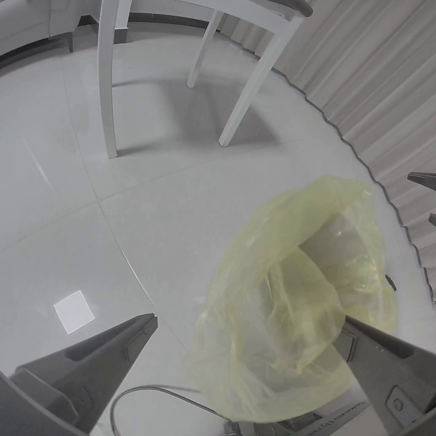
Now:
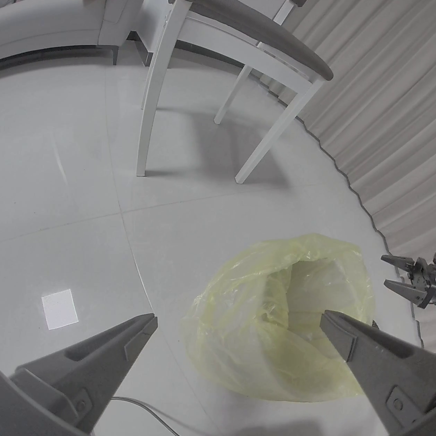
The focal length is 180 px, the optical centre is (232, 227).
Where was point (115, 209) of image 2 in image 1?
[92, 199]
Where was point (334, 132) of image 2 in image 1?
[319, 83]
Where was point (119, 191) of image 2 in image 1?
[93, 178]
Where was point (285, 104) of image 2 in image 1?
[261, 56]
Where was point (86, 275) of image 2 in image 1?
[74, 276]
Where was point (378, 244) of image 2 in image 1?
[379, 194]
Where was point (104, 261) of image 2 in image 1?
[90, 257]
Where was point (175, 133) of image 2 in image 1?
[145, 105]
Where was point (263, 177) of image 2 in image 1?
[248, 136]
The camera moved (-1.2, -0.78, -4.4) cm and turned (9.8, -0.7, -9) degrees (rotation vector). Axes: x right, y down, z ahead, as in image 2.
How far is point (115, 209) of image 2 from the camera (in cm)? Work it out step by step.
In image 1: (92, 199)
Lens distortion: too large to triangulate
Estimated depth: about 38.7 cm
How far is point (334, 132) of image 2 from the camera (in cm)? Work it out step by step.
In image 1: (319, 83)
Lens distortion: too large to triangulate
Estimated depth: about 123.0 cm
